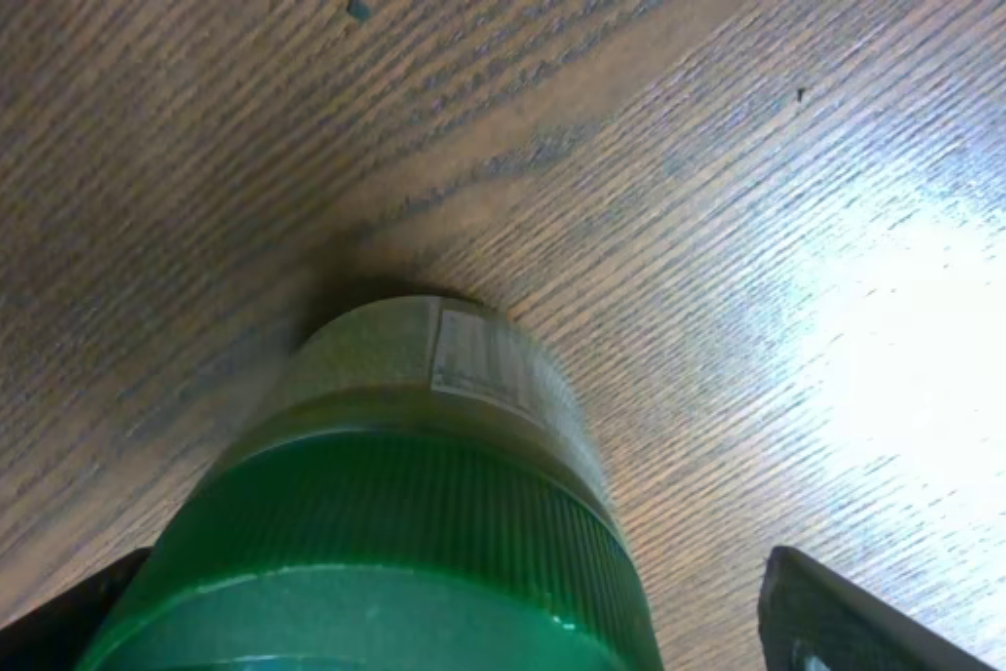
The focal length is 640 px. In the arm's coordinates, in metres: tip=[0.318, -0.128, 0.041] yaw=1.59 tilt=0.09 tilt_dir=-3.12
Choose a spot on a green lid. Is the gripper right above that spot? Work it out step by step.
Green lid: pixel (383, 566)
Going straight down, the gripper lands at: (470, 428)
Gap right in the image ≈ -0.009 m
Gap up in the image ≈ 0.025 m (measured in the arm's xy plane; from this camera angle, the point appears below the landing spot)
Image right, in the arm's axes = (cos(yaw), sin(yaw)) = (cos(1.59), sin(1.59)) = (-0.019, 1.000)
Image up, in the arm's axes = (-sin(yaw), cos(yaw)) = (-1.000, -0.019)
Move = gap right × image right + gap up × image up = -0.009 × (-0.019, 1.000) + 0.025 × (-1.000, -0.019) = (-0.025, -0.009) m
New position = tip + move = (0.318, -0.128) + (-0.025, -0.009) = (0.293, -0.137) m
Length of the move = √((-0.025)² + (-0.009)²) = 0.027 m
Lined up (within 0.02 m)? 0.027 ≥ 0.02, so no
